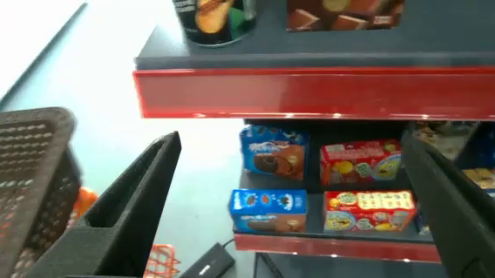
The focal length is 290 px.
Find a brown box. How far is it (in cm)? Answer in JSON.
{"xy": [315, 16], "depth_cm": 22.2}
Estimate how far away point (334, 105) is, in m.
0.227
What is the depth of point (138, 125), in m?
1.506
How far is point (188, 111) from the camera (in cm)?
24.5
